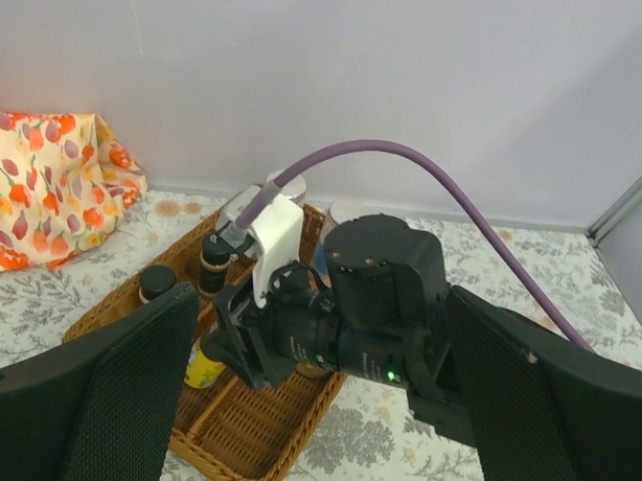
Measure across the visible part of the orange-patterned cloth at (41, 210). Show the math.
Actual span ≈ 20.5 cm
Endpoints: (33, 114), (47, 265)
Apparent span = √((47 - 33)² + (265 - 114)²) = 152 px
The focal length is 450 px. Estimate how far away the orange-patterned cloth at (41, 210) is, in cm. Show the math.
Distance from the camera = focal length · actual span / apparent span = 450 · 20.5 / 152 = 60.7 cm
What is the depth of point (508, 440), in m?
0.099
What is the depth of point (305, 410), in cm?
56.9
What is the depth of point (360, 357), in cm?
30.5
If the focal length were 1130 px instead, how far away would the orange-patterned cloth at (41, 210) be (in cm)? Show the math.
Distance from the camera = focal length · actual span / apparent span = 1130 · 20.5 / 152 = 152.4 cm
